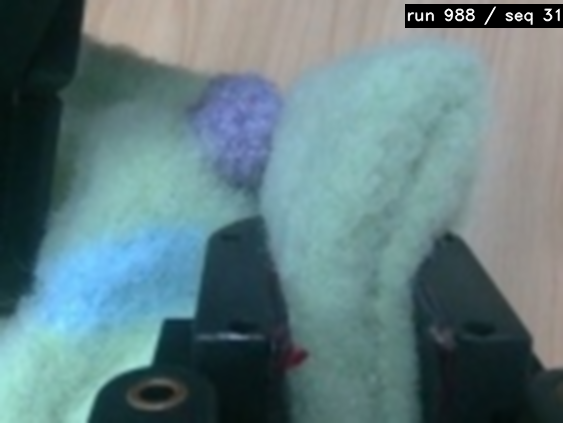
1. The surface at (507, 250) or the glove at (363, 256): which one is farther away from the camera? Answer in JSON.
{"estimate": "surface at (507, 250)"}
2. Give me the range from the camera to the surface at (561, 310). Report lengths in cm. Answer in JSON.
{"estimate_cm": 23.6}
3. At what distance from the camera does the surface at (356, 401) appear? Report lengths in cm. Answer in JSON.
{"estimate_cm": 7.7}
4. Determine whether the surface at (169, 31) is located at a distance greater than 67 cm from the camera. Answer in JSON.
{"estimate": false}
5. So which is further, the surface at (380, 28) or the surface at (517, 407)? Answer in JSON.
{"estimate": "surface at (380, 28)"}
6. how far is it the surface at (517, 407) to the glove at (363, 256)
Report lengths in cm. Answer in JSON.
{"estimate_cm": 2.5}
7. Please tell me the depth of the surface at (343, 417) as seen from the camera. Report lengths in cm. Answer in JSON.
{"estimate_cm": 7.7}
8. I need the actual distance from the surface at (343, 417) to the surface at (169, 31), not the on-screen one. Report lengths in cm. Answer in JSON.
{"estimate_cm": 33.5}
